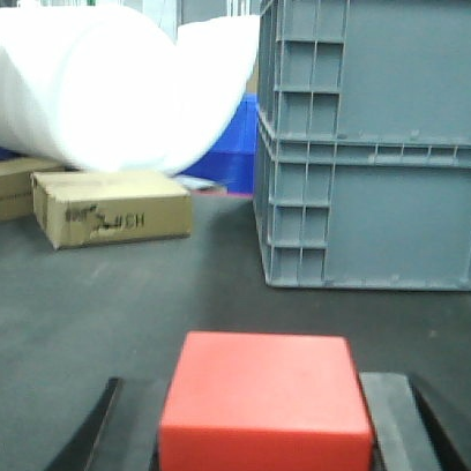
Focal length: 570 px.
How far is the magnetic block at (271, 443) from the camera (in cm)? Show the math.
True span ≈ 3.4 cm
Edge pixels: (159, 443), (371, 443)
Apparent span = 371 − 159 = 212 px
Depth = focal length × true span / apparent span = 570 × 3.4 / 212 = 9.1 cm
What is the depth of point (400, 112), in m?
0.776
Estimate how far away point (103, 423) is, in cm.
9.4
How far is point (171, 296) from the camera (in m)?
0.824
